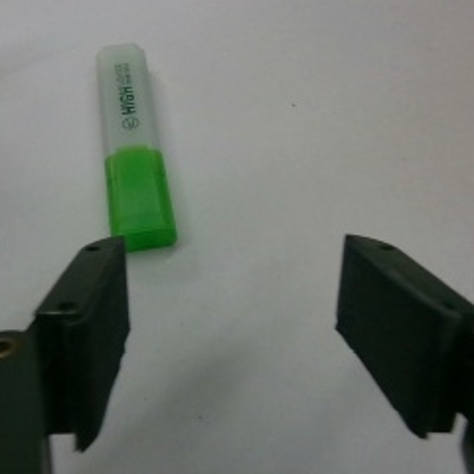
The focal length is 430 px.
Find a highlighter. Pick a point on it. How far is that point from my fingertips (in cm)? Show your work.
Where the fingertips would meet: pixel (238, 261), depth ≈ 11.2 cm
Highlighter: pixel (143, 222), depth ≈ 15.7 cm
Forward = object depth − fingertip depth = 15.7 − 11.2 = 4.5 cm
Right of the fingertips ≈ -3.1 cm
Down from the fingertips ≈ -1.2 cm
Distance = √(forward² + right² + down²) = √(4.5² + (-3.1)² + (-1.2)²) = 5.6 cm
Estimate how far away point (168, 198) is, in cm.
16.9
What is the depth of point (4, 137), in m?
0.20
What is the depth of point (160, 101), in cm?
21.5
